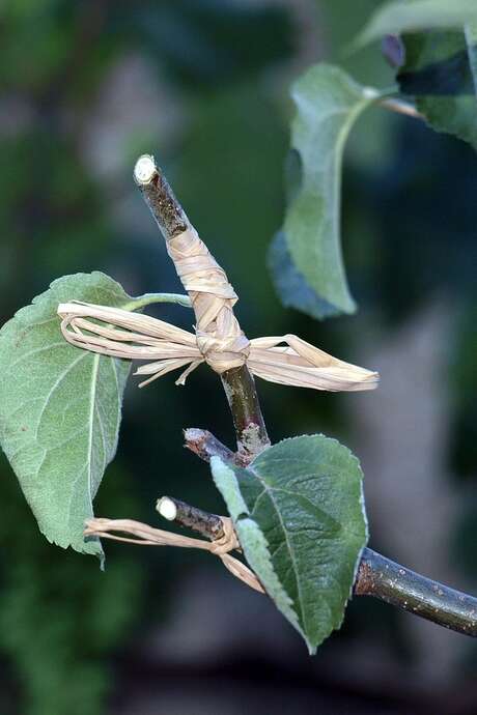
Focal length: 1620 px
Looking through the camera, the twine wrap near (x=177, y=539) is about forty-one centimetres away.
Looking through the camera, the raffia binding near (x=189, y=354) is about forty-five centimetres away.
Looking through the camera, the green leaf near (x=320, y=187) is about fifty-six centimetres away.
